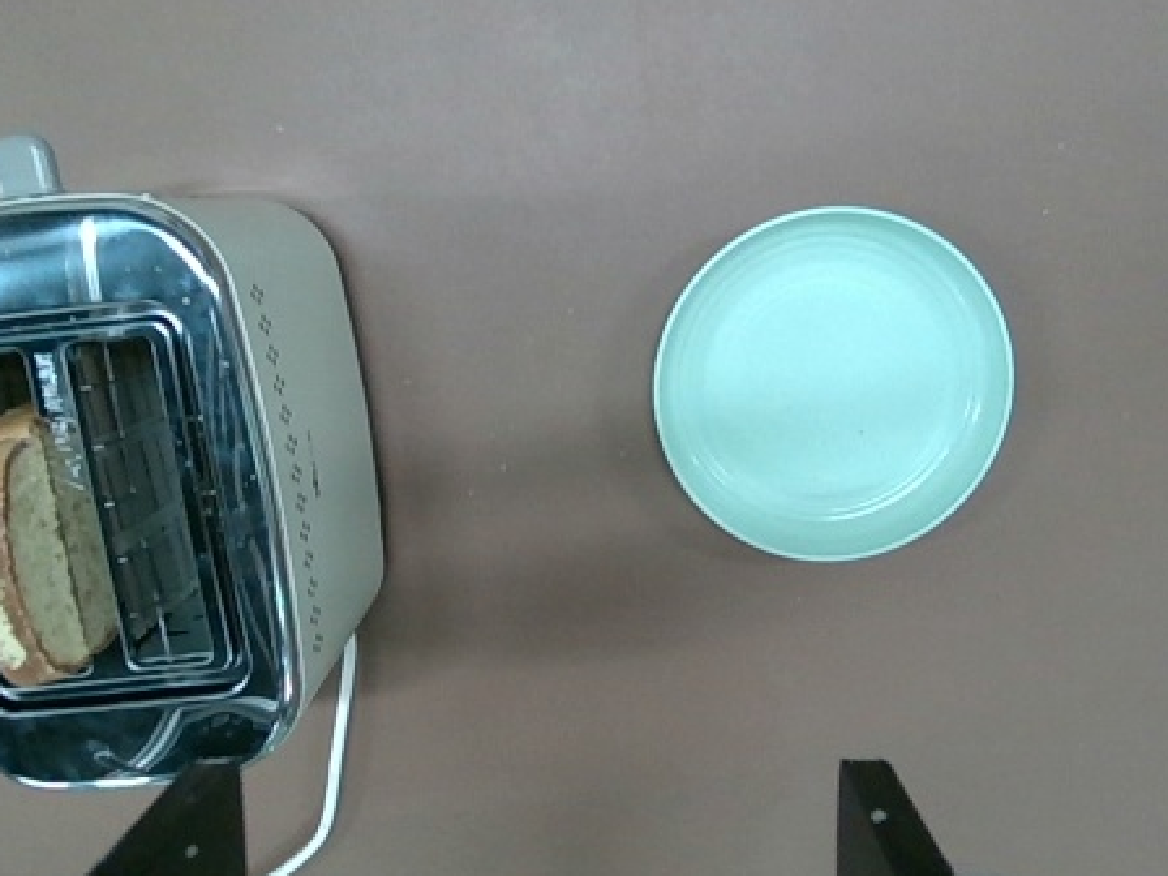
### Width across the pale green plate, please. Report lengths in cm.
20 centimetres.

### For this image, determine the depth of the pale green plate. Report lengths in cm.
57 centimetres.

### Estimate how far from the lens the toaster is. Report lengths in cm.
39 centimetres.

